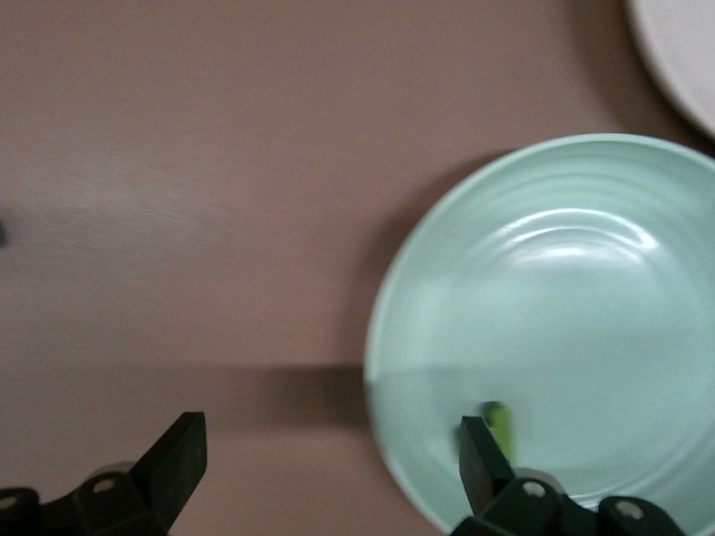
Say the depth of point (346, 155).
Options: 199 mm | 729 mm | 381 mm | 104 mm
199 mm

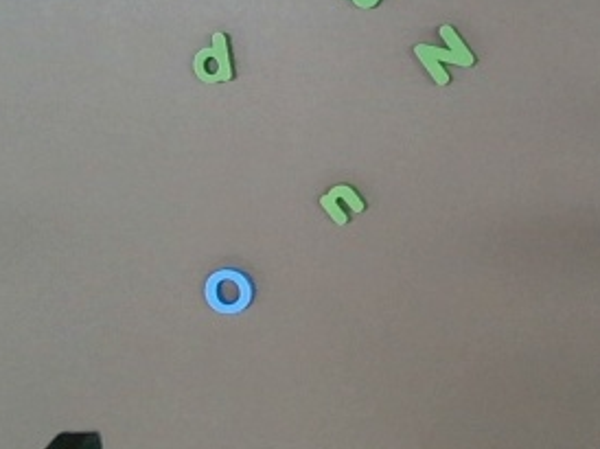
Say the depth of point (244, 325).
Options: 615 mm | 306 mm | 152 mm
615 mm

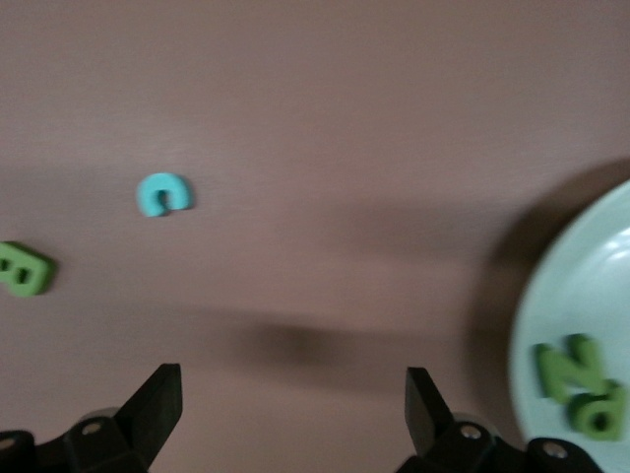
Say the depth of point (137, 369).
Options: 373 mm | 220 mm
220 mm

